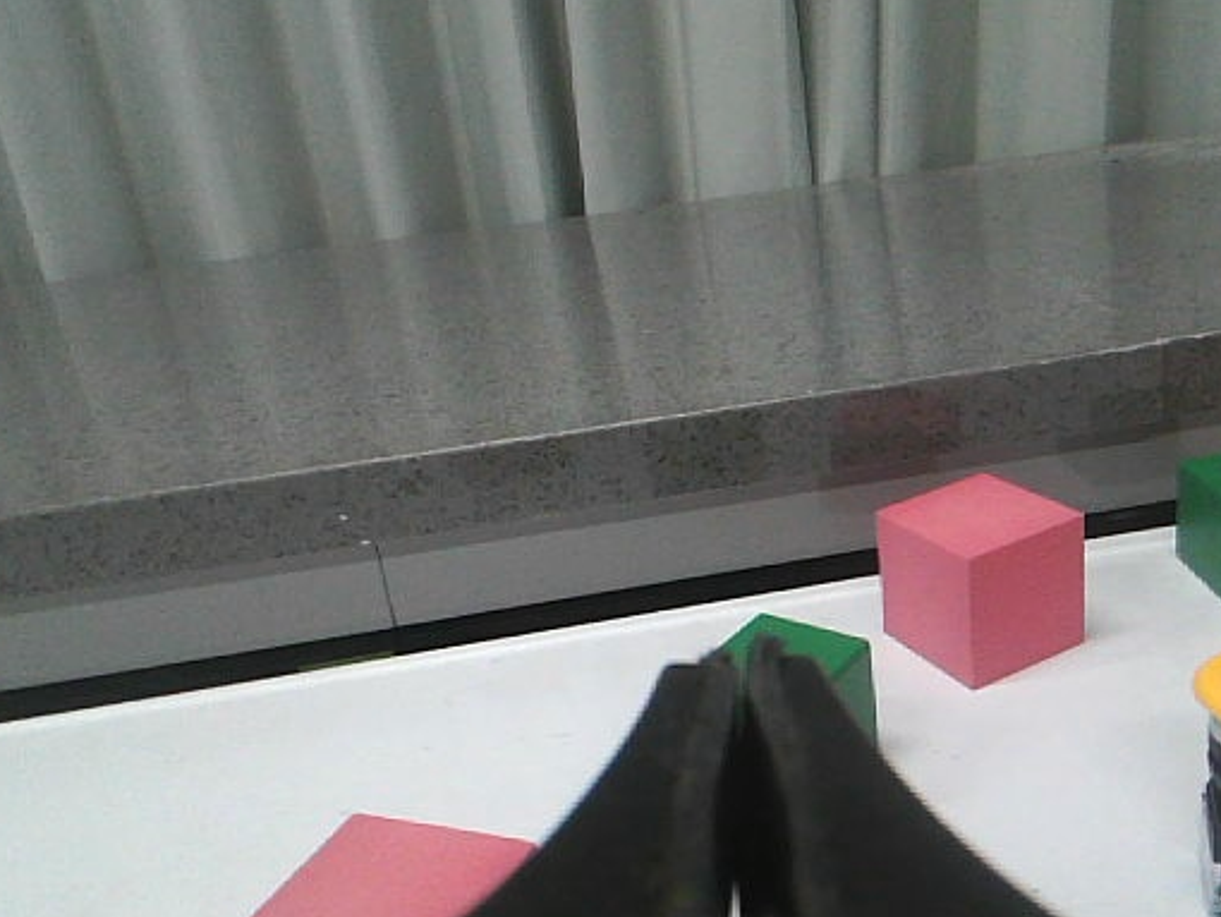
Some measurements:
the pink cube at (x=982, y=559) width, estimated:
0.082 meters
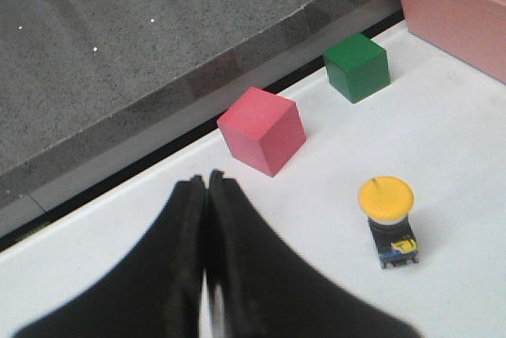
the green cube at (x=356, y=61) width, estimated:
0.072 meters
